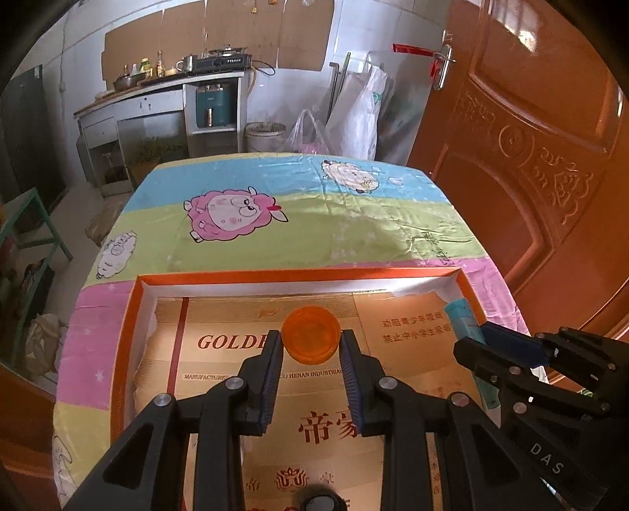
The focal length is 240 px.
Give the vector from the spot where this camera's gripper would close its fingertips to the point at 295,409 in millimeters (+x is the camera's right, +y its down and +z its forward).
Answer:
(-11, 55, 13)

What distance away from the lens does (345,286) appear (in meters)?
0.206

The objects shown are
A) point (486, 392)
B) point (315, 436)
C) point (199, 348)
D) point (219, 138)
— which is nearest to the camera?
point (486, 392)

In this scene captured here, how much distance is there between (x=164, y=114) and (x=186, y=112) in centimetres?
31.3

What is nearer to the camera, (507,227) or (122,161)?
(507,227)

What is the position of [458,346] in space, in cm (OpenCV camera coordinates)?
(9.0, 4.4, 12.4)

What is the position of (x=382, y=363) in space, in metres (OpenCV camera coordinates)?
(0.054, 0.068, 0.173)

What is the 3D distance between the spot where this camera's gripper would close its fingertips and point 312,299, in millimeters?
76

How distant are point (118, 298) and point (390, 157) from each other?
1.432 meters

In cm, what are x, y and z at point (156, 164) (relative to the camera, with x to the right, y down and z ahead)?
(-101.8, -71.9, 121.3)

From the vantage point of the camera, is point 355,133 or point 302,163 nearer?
point 302,163

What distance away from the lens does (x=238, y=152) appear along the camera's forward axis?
1308 mm

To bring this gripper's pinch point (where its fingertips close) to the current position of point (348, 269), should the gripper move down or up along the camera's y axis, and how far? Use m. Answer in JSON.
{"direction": "up", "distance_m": 0.040}

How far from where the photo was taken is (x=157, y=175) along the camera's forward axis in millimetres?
324

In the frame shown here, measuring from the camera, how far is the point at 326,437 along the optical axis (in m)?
0.133

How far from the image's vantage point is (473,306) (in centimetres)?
19.2

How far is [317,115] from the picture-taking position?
4.984 feet

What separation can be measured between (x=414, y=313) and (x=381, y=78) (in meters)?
1.221

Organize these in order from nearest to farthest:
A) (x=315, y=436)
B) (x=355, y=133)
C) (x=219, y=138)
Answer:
(x=315, y=436), (x=355, y=133), (x=219, y=138)

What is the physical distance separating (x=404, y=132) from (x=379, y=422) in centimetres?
144.7

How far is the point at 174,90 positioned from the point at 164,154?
456 millimetres

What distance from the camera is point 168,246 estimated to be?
228 mm

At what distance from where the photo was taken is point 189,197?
0.286 meters

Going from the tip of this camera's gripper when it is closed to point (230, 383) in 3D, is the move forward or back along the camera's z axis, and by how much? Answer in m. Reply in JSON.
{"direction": "back", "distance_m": 0.054}

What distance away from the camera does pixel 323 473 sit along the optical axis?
11.8cm

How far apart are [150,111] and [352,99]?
115.3 cm
